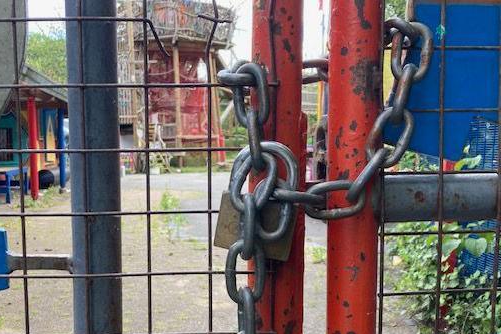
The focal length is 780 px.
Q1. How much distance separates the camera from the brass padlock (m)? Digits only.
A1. 0.58

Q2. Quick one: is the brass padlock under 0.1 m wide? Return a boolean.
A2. True

